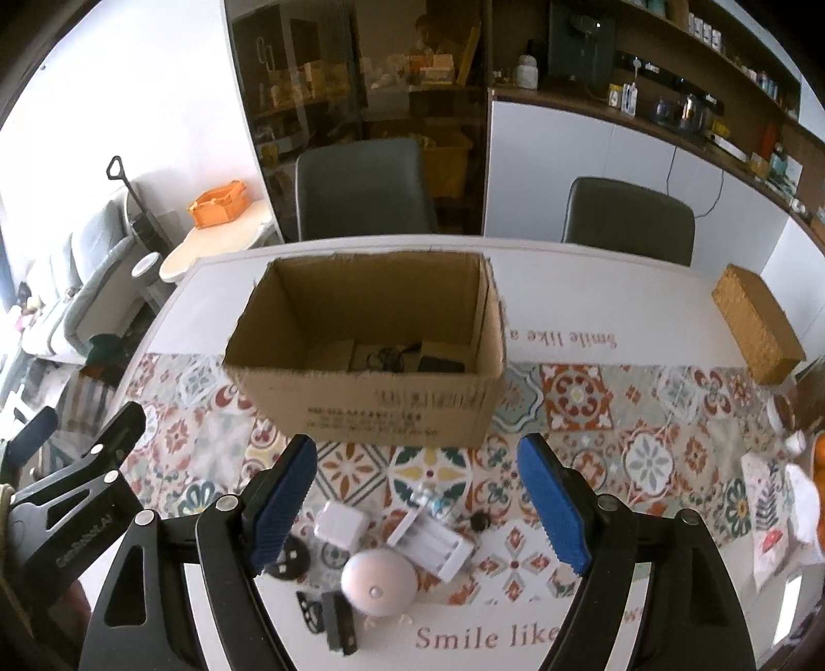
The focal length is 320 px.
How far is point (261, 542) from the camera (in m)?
0.064
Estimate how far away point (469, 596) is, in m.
0.241
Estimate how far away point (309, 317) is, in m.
0.394
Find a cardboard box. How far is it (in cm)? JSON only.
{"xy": [319, 322], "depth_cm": 40.2}
